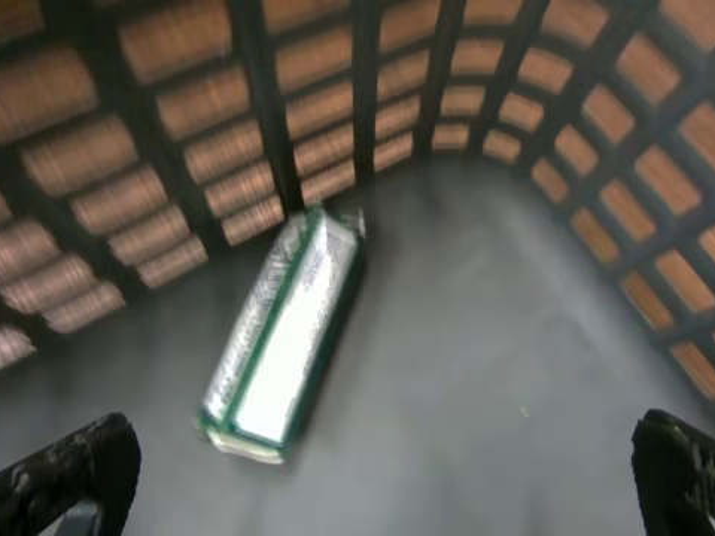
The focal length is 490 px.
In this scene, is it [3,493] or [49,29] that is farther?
[49,29]

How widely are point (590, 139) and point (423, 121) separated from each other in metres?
0.068

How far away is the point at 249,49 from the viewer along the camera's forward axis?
13.2cm

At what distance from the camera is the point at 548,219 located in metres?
0.223

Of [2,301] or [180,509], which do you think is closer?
[2,301]

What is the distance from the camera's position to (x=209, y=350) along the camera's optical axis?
8.29 inches

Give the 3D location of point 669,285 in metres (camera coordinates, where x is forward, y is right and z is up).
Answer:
(0.187, 0.126, -0.007)

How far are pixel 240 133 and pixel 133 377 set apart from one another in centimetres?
11.7

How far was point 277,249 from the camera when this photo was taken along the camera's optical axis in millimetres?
202

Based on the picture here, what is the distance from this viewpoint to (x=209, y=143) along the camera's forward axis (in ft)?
0.506

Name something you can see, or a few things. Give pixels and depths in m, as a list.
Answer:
- green-and-white box [283, 337]: 0.190 m

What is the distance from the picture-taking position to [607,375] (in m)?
0.207

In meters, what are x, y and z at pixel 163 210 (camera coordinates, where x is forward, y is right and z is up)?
(0.170, -0.066, 0.020)

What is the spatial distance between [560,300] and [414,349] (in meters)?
0.072

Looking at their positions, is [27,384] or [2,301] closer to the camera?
[2,301]

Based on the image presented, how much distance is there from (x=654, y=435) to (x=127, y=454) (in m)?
0.097

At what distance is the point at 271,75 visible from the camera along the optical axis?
0.472ft

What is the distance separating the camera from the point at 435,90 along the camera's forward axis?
0.190 metres
